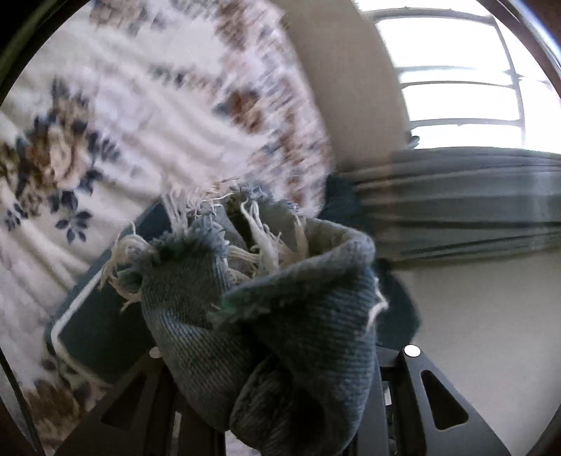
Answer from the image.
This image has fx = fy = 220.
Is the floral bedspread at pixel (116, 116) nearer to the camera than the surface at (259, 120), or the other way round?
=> The floral bedspread at pixel (116, 116) is nearer.
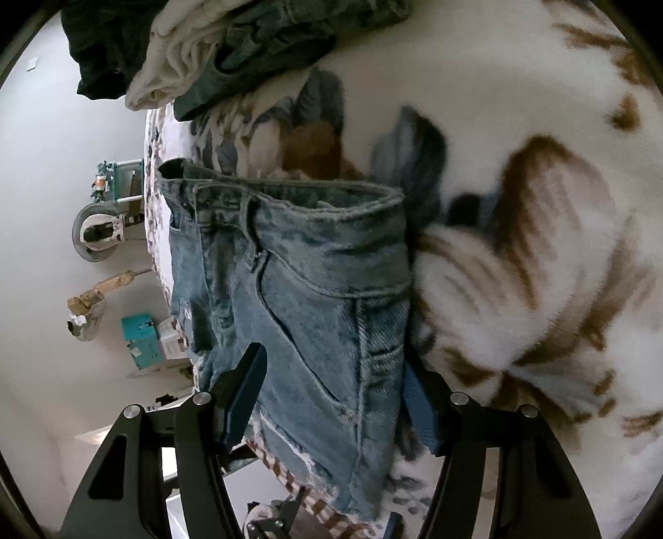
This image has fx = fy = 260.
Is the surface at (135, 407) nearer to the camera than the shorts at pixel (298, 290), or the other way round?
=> The surface at (135, 407) is nearer.
